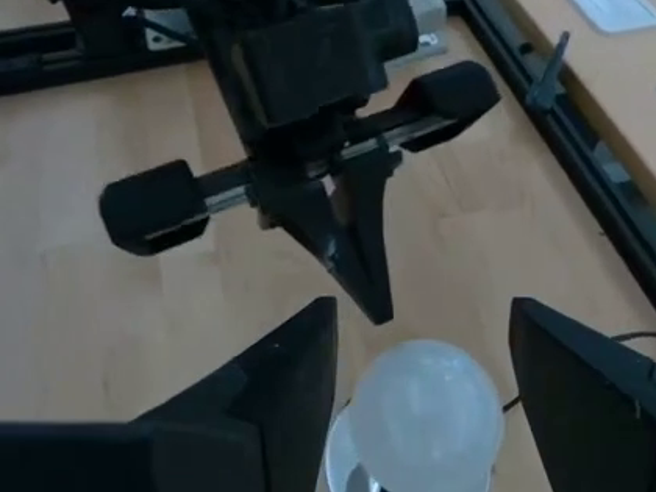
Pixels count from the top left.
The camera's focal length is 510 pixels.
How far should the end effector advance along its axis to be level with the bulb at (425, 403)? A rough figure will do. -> 6 centimetres
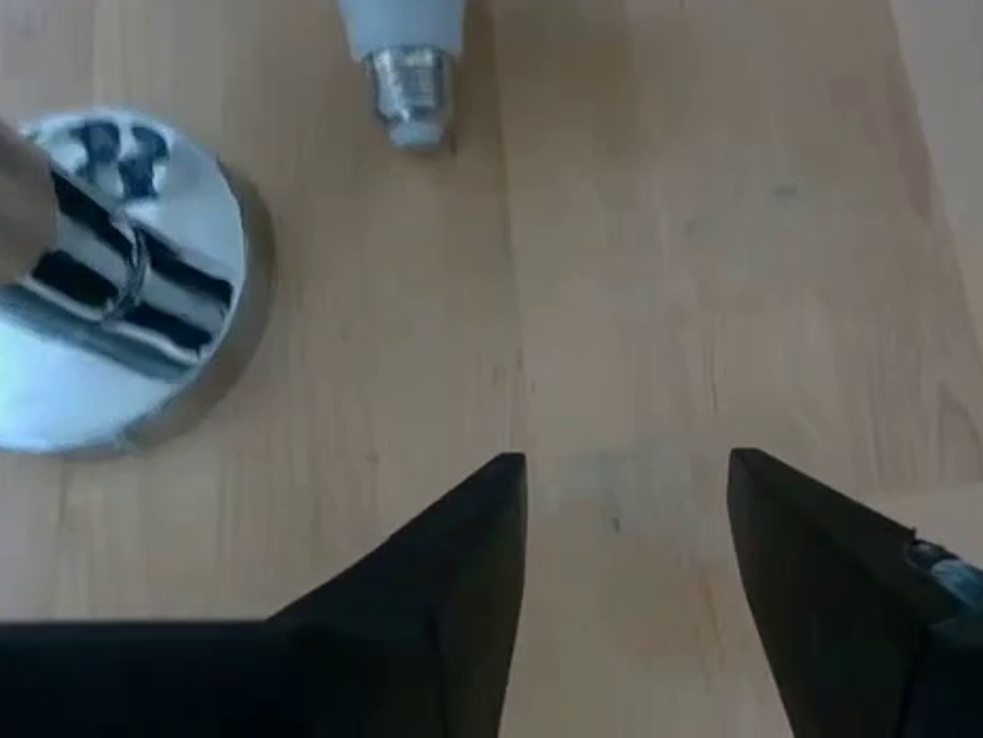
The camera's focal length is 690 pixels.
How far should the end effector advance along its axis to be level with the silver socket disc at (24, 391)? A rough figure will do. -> 7 centimetres
